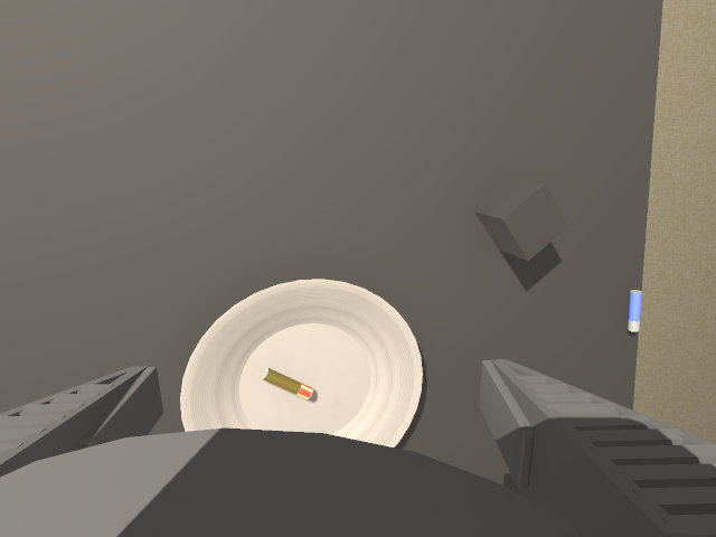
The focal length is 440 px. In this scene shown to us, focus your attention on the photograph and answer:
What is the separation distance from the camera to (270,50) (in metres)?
0.313

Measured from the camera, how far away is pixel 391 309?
1.203 ft

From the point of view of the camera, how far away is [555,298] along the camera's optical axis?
1.416 ft

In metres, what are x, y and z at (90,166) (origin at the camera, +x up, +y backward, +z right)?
(0.070, -0.304, -0.182)

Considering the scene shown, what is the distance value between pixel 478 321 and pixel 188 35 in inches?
13.00

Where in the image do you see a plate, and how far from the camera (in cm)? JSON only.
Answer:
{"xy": [312, 351], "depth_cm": 37.6}

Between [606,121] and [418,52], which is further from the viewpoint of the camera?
[606,121]

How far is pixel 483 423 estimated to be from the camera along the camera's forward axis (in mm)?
449

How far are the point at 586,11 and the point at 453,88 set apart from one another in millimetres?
135

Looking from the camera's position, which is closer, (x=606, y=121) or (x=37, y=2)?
(x=37, y=2)

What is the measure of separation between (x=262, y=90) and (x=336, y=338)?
204 millimetres

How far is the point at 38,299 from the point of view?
0.317 meters

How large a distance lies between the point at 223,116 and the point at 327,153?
79mm

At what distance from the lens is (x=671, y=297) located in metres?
1.474

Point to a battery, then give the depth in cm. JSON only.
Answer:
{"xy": [288, 384], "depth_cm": 36.7}

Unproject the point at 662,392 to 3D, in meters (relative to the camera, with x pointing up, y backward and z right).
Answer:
(-0.452, -1.582, 1.115)

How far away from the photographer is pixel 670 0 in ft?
3.914

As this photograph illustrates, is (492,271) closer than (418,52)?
No

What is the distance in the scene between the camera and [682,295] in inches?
58.51
